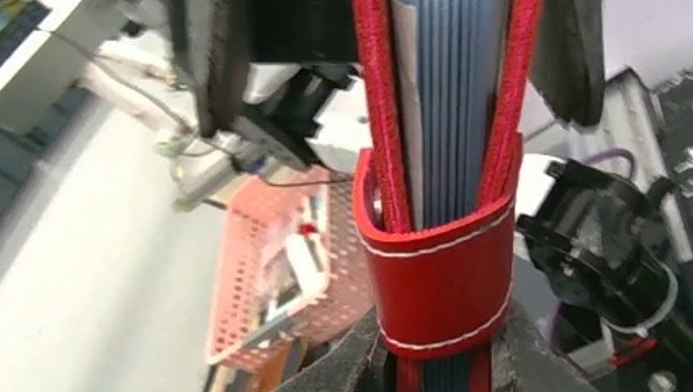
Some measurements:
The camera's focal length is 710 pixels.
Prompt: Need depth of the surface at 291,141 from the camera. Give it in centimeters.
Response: It's roughly 58.6 centimeters from the lens.

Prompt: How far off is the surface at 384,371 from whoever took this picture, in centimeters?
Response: About 11.5 centimeters from the camera.

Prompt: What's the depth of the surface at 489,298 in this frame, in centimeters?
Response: Close to 10.6 centimeters.

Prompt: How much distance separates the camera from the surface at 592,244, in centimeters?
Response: 44.8 centimeters or so.

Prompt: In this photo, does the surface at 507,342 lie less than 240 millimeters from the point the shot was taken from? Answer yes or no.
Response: yes

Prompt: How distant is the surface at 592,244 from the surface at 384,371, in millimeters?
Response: Approximately 367 millimeters.

